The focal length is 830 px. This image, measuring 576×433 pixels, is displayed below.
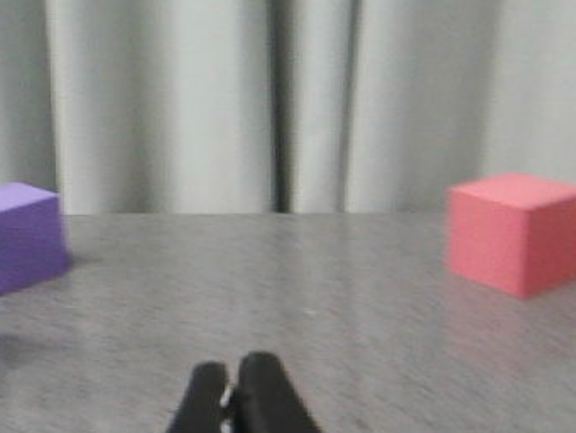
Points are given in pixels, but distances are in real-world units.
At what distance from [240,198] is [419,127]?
16.3 cm

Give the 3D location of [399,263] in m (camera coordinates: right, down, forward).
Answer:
(0.079, 0.033, 0.599)

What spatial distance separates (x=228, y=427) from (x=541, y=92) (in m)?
0.654

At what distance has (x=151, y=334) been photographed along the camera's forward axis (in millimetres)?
502

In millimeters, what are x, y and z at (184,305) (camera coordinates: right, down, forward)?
(-67, 58, 541)

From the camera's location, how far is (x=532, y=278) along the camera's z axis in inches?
20.98

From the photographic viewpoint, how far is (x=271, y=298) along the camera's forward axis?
546 millimetres

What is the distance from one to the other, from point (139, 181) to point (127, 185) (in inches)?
0.49

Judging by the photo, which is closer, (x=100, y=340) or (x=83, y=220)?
(x=100, y=340)

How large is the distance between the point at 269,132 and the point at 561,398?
36.7cm

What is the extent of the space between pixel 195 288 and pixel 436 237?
19.6 cm

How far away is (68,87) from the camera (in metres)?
0.711

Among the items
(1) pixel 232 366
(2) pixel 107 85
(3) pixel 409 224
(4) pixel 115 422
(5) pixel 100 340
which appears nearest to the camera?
(4) pixel 115 422

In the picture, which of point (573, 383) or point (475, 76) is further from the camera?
point (475, 76)

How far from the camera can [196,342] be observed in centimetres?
48.8

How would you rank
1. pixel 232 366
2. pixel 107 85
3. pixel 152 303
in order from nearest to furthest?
pixel 232 366, pixel 152 303, pixel 107 85

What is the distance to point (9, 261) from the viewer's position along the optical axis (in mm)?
565

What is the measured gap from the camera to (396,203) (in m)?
0.714

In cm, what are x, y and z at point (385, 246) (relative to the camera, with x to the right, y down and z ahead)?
(7.3, 2.2, 62.9)

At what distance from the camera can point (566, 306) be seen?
51.9 centimetres

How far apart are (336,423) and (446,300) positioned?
15.8cm

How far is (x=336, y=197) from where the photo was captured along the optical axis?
0.717 m

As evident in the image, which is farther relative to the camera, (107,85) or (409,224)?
(107,85)
